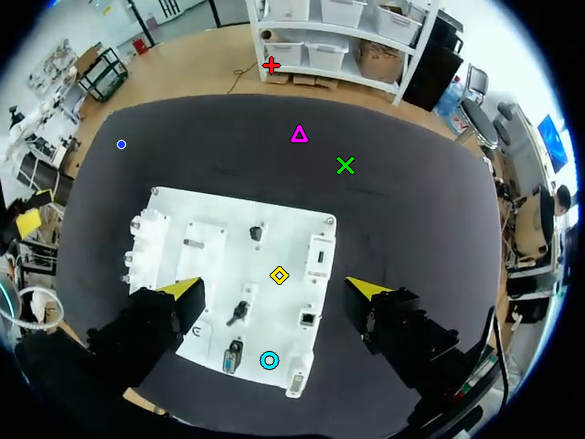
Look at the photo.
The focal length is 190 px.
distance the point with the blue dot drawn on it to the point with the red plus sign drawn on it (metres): 1.240
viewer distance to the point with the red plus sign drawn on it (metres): 1.104
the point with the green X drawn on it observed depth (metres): 0.276
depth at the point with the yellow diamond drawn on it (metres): 0.232
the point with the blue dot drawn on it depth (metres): 0.323
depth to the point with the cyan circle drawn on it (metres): 0.202
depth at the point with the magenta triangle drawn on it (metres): 0.296
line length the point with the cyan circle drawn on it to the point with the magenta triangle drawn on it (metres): 0.342
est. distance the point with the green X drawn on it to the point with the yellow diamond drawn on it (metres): 0.184
